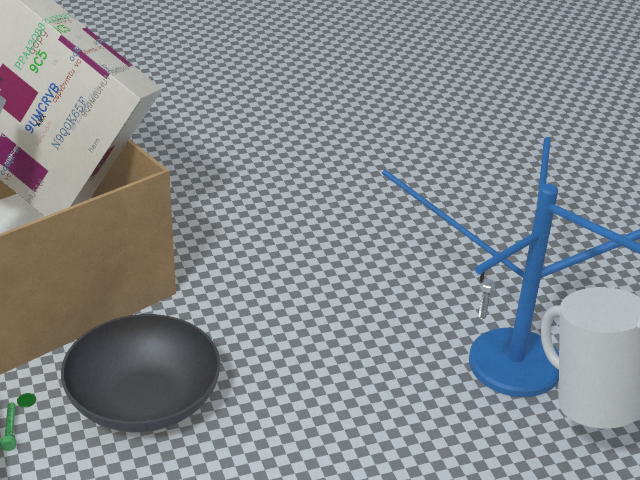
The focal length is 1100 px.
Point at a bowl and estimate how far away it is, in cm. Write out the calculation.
Location: (140, 372)
Edge pixels: (61, 373), (219, 373)
Size in pixels = 219 - 61 = 158 px
Real size ≈ 15.8 cm
Depth = focal length × real size / size in pixels = 1100 × 15.8 / 158 = 110.0 cm
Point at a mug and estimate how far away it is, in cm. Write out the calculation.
Location: (597, 356)
Edge pixels: (590, 288), (590, 426)
Size in pixels = 426 - 288 = 138 px
Real size ≈ 12.8 cm
Depth = focal length × real size / size in pixels = 1100 × 12.8 / 138 = 102.0 cm
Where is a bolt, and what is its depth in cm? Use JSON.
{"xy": [8, 437], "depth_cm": 106.6}
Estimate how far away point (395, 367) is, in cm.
118.5
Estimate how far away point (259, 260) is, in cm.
132.6
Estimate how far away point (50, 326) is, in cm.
116.7
